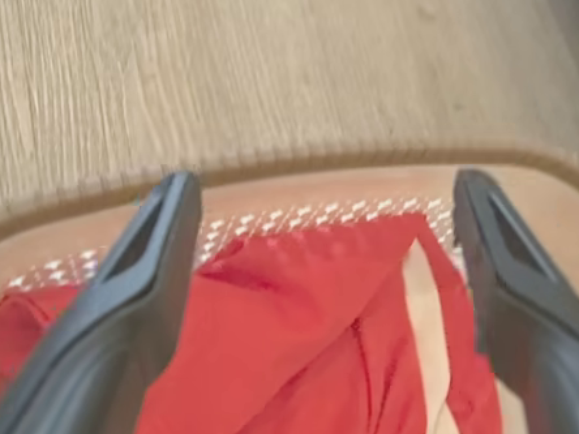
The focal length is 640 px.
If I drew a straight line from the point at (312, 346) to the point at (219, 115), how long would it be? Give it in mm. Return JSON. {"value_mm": 163}
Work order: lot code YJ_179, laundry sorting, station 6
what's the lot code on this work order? YJ_179
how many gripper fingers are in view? Two gripper fingers are in view.
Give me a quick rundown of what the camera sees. A red piece of fabric with a pale stripe lies in a tan container with a perforated side. Two dark gray gripper fingers reach in from the left and right edges. Behind the container is a light wood-grain surface.
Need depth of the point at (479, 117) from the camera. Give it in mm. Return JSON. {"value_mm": 423}
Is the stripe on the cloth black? No, the stripe is a pale cream or off-white color.
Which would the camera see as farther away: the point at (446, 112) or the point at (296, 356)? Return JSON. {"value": "point at (446, 112)"}
